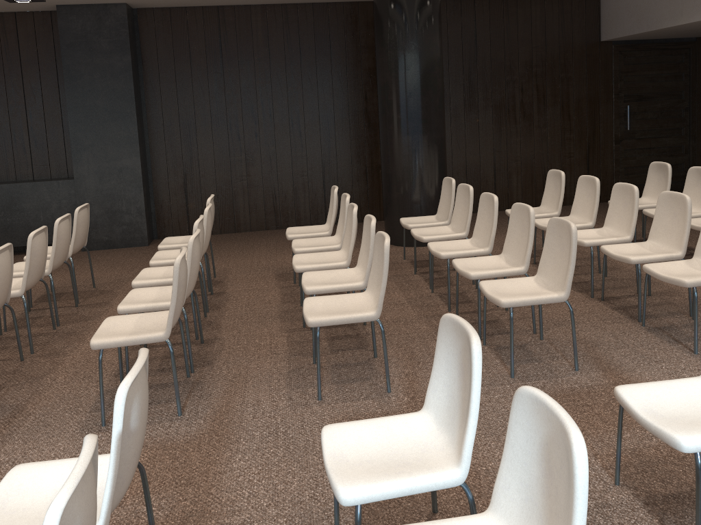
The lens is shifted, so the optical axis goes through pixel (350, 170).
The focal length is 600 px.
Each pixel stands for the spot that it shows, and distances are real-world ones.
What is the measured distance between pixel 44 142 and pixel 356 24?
4.51 metres

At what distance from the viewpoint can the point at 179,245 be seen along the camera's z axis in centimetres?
570

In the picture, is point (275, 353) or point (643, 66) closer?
point (275, 353)

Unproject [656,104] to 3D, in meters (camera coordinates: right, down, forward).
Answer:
(4.72, -1.01, 9.27)

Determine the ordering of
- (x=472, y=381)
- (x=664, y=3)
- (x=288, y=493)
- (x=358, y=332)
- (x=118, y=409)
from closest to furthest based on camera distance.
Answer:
(x=118, y=409) < (x=472, y=381) < (x=288, y=493) < (x=358, y=332) < (x=664, y=3)

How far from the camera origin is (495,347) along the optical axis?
410cm

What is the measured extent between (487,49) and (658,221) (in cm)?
455

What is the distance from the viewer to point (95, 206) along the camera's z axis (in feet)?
25.6

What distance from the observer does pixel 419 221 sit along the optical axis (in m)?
6.31

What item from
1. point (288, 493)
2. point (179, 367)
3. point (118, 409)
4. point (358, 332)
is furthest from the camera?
point (358, 332)

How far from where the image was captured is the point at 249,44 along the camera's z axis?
8.27 meters

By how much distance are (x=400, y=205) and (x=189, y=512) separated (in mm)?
4805

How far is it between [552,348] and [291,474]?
6.75 ft

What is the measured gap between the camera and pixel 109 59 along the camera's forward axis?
7643 mm

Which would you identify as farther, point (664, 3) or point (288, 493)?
point (664, 3)

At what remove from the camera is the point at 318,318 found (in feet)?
11.5

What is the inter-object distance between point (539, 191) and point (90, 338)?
667 cm

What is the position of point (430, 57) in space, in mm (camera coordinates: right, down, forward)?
(917, -1300, 6897)

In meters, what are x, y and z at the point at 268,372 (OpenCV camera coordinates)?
(-0.54, 1.32, 3.90)

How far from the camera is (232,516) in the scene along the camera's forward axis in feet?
8.31

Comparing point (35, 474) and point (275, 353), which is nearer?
point (35, 474)

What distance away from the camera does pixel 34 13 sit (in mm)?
7826

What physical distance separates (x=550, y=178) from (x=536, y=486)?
17.2 feet
